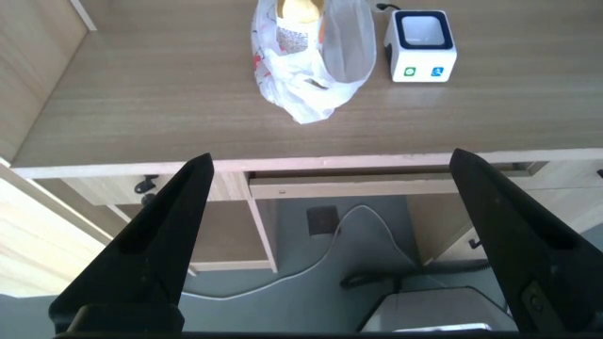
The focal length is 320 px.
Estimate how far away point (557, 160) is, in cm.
45.5
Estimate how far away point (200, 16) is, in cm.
63.2
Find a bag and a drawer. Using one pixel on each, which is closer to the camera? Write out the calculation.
Bag: pixel (289, 74), depth ≈ 37.5 cm
Drawer: pixel (104, 189), depth ≈ 51.2 cm
Compare the depths: 37.5 < 51.2
Closer to the camera: bag
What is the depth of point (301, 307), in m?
0.99
